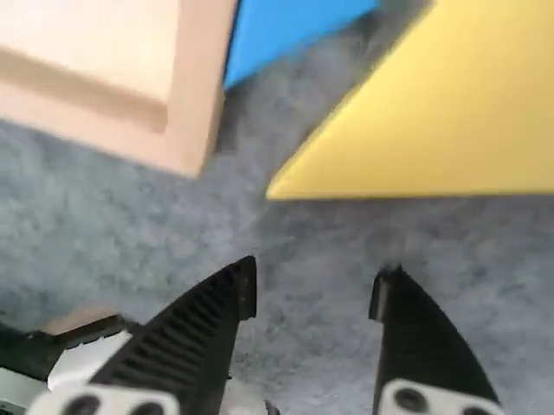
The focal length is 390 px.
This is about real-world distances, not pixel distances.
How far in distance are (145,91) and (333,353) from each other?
0.393 ft

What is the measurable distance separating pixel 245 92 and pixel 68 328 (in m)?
0.153

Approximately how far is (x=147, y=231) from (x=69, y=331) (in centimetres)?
9.6

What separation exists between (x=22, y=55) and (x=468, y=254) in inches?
4.99

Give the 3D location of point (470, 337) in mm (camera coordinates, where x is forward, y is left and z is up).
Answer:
(138, -69, -47)

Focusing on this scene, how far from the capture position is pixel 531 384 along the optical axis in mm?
146

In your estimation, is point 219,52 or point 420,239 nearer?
point 219,52

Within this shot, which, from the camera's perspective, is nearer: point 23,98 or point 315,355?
point 23,98

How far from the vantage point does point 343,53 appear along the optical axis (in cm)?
8.6

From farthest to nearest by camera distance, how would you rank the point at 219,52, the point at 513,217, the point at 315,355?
the point at 315,355, the point at 513,217, the point at 219,52

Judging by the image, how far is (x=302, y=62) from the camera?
0.089 metres

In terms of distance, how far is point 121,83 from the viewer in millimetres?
93

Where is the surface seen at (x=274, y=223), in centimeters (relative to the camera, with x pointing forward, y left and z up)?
(11.9, -0.1, -0.6)

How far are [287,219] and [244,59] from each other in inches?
2.00

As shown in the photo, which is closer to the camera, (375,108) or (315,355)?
(375,108)

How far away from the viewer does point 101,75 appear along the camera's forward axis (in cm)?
9.2

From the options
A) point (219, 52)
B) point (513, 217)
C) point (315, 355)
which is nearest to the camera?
point (219, 52)

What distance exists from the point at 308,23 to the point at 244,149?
3.9 cm

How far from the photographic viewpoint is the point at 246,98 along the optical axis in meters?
0.096

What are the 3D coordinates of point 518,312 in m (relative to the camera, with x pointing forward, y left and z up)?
(0.127, -0.079, -0.035)

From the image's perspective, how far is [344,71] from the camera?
0.088m

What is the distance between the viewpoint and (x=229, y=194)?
0.115m

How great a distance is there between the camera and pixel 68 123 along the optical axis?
0.096 m
